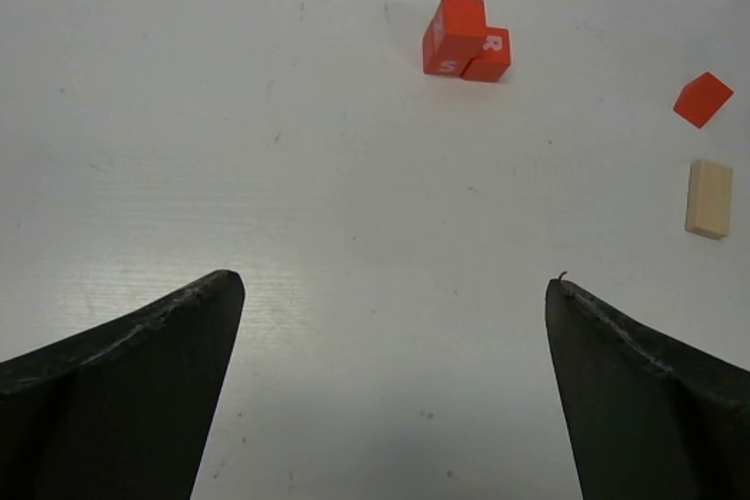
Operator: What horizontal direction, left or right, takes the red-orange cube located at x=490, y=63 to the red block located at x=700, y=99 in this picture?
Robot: right
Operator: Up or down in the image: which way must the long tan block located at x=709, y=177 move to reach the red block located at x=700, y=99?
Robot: up
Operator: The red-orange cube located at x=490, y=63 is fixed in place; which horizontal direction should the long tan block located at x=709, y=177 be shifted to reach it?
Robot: left
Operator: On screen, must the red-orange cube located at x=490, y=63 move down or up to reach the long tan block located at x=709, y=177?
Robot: down
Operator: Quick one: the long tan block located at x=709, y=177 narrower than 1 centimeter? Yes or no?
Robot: no
